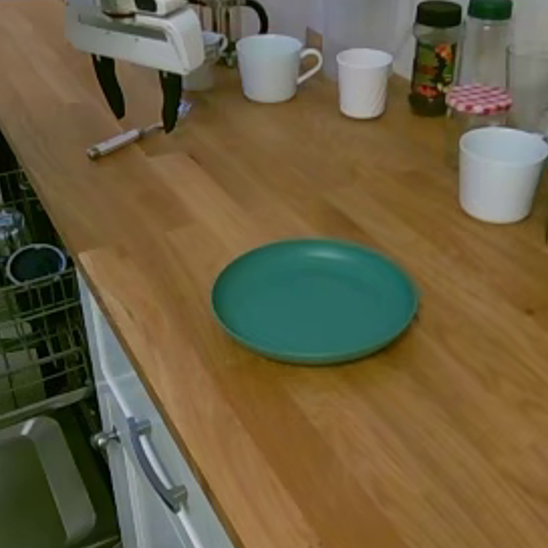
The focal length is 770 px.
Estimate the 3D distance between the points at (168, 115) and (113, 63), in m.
0.104
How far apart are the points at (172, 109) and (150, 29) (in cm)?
11.4
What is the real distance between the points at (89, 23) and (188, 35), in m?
0.152
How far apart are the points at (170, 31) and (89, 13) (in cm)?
13.7
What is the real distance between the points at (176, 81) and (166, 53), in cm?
5.4
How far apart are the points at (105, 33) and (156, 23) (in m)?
0.100
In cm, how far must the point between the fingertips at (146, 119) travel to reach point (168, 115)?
5.7
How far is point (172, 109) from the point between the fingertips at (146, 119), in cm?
6.1
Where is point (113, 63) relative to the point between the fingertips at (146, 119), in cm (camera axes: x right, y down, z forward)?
-3.7, -6.9, -3.2
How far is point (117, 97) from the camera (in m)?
1.063
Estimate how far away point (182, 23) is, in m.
0.925
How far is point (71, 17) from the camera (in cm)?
100.3
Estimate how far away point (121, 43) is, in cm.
98.3
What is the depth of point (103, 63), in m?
1.032
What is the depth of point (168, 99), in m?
1.008
